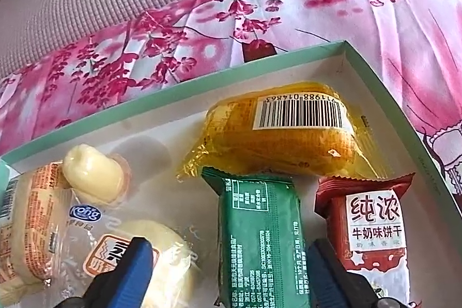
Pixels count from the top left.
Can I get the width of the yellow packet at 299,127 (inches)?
1.9 in
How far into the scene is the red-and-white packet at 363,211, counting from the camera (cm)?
15.1 cm
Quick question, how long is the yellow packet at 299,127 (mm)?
94 mm
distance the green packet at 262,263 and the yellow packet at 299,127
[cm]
6.8 cm
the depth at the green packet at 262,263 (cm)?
14.1 cm
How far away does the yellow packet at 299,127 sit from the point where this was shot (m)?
0.156 m
